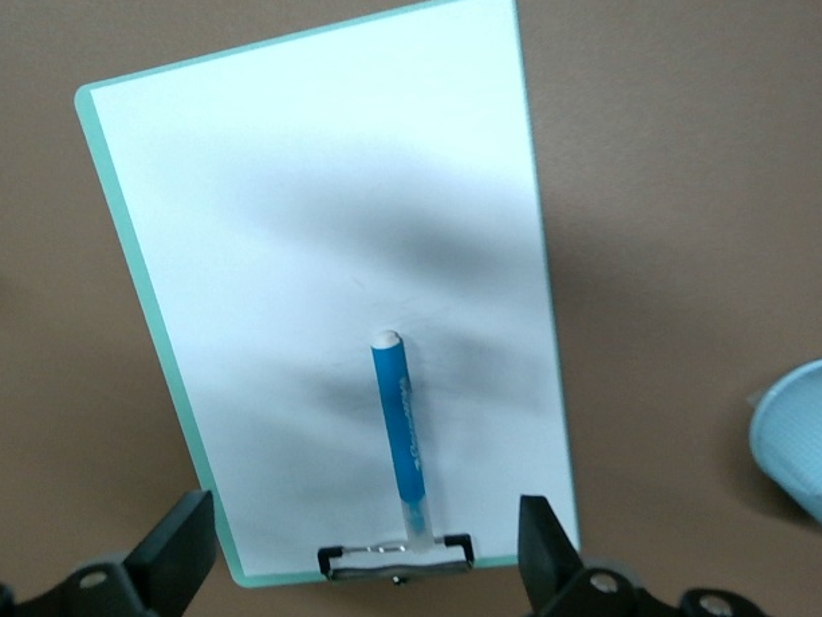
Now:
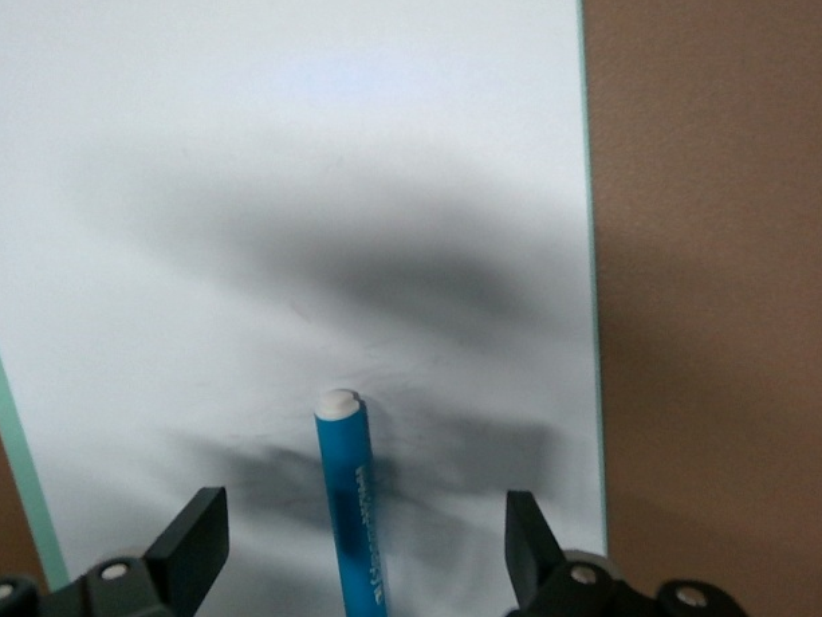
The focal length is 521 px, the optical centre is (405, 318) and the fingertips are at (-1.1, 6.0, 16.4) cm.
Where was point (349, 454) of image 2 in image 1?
[394, 371]
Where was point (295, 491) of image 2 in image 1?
[360, 400]
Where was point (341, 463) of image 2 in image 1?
[389, 377]
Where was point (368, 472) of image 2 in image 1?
[407, 383]
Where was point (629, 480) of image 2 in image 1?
[578, 382]
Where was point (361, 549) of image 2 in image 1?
[404, 433]
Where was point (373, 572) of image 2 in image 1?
[413, 448]
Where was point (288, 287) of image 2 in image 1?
[348, 263]
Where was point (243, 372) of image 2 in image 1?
[322, 321]
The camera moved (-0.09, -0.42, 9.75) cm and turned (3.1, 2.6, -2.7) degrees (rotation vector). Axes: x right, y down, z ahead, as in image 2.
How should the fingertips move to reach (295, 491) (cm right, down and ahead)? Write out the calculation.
In image 1: (360, 400)
Lens distortion: small
Corrected for the turn = (360, 400) rotated by (-3.1, -2.6, 2.7) degrees = (331, 427)
Shift in y = 427 - 491 = -64 px
Pixels from centre = 427 - 318 = 109 px
Depth = (focal length * move down - pixels from centre * move ahead) / shift = (521 * (-0.42) - 109 * 9.75) / (-64) = (-218.82 - 1062.75) / (-64) = -1281.57 / (-64) = 20.0 cm
Right of the camera = (x - centre x) * depth / focal length = (295 - 405) * 20.0 / 521 = -4.2 cm
Down from the camera = (y - centre y) * depth / focal length = (491 - 318) * 20.0 / 521 = 6.6 cm
From the fingertips = (right, down, depth) - fingertips = (-4.2, 6.6, 20.0) - (-1.1, 6.0, 16.4) = (-3.1, 0.6, 3.6) cm
Between the fingers? no
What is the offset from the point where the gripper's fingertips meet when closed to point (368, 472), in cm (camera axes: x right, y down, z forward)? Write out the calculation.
In image 1: (407, 383)
Lens distortion: small
Corrected for the turn = (407, 383) rotated by (-3.1, -2.6, 2.7) degrees = (380, 411)
Shift in y = 411 - 472 = -61 px
Pixels from centre = 411 - 318 = 93 px
Depth = (focal length * move down - pixels from centre * move ahead) / shift = (521 * (-0.42) - 93 * 9.75) / (-61) = (-218.82 - 906.75) / (-61) = -1125.57 / (-61) = 18.5 cm
Right of the camera = (x - centre x) * depth / focal length = (368 - 405) * 18.5 / 521 = -1.3 cm
Down from the camera = (y - centre y) * depth / focal length = (472 - 318) * 18.5 / 521 = 5.5 cm
From the fingertips = (right, down, depth) - fingertips = (-1.3, 5.5, 18.5) - (-1.1, 6.0, 16.4) = (-0.2, -0.5, 2.1) cm
Between the fingers? no
